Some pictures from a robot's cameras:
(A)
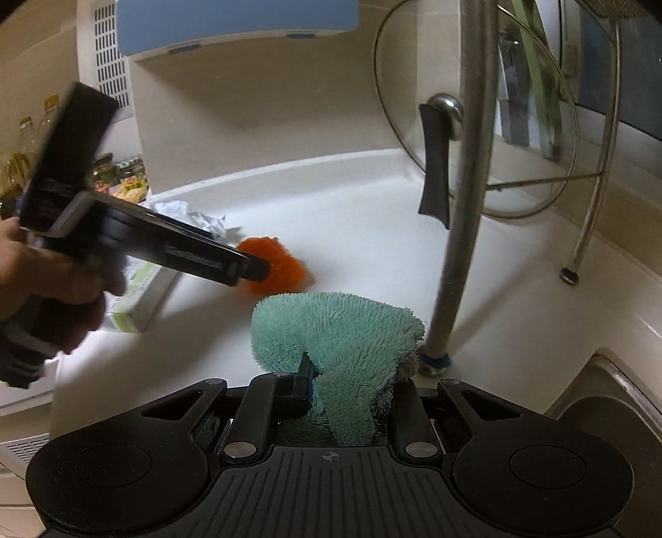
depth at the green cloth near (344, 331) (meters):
0.105
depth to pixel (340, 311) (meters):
0.113
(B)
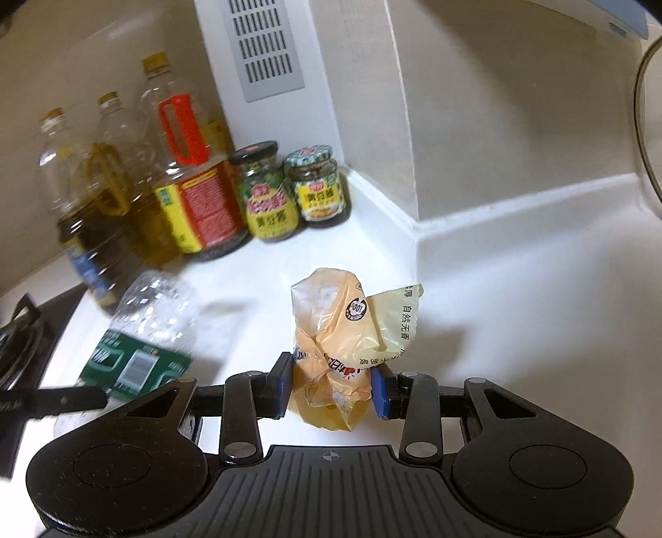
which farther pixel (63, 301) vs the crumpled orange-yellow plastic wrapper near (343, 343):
pixel (63, 301)
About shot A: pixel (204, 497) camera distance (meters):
0.041
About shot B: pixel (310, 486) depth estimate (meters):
0.048
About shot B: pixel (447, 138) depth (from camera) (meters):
0.209
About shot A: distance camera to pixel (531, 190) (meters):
0.349
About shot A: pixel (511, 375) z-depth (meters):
0.206
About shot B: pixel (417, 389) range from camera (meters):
0.086
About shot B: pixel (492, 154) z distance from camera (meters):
0.223
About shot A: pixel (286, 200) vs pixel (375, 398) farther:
pixel (286, 200)
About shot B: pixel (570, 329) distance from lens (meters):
0.190
